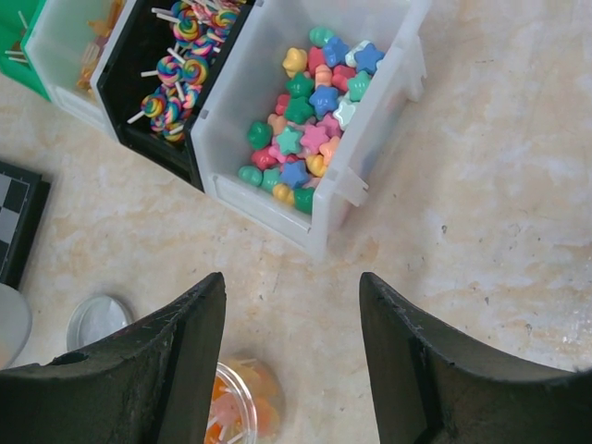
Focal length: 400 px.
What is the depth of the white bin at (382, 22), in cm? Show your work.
Real size ≈ 13.1 cm
Opposite edges: (229, 53), (387, 137)
Apparent size = √((387 − 229)² + (137 − 53)²) = 179 px
Depth = focal length × real size / apparent size = 400 × 13.1 / 179 = 29.3 cm
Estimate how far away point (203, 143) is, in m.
0.298
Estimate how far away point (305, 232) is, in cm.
28.4
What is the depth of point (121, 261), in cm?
40.8
